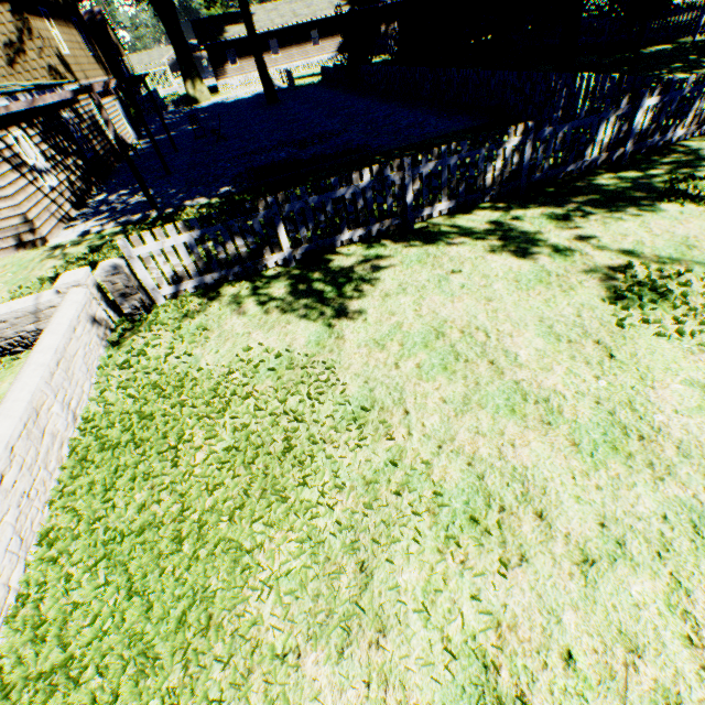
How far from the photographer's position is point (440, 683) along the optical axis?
2268 millimetres

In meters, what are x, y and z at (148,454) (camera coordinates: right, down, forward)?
(-2.35, 1.17, 4.06)

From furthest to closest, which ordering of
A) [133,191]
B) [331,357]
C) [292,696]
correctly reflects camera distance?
[133,191]
[331,357]
[292,696]

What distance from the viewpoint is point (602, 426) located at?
3.36 meters

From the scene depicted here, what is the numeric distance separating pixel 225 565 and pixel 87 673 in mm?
1096

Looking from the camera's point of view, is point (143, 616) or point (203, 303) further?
point (203, 303)

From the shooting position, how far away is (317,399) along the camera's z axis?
4188mm

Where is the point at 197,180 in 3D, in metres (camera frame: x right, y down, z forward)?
(-5.74, -6.39, 13.06)

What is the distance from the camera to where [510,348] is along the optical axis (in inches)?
169

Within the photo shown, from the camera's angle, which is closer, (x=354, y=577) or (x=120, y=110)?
(x=354, y=577)

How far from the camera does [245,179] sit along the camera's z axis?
11930 millimetres

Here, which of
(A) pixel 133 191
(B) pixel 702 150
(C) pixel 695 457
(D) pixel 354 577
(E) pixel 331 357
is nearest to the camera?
(D) pixel 354 577

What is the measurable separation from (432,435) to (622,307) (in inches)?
120

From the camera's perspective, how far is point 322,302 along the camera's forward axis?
573 cm

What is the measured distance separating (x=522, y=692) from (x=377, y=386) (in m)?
2.76

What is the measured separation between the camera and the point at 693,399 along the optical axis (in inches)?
134

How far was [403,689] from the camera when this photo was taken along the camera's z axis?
89.7 inches

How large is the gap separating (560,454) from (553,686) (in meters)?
1.69

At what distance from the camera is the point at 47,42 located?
15039 mm

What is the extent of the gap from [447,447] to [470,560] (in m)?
1.00

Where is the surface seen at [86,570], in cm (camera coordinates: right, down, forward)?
(-241, 197, 320)

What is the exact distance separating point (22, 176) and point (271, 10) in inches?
1845

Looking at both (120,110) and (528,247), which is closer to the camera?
(528,247)
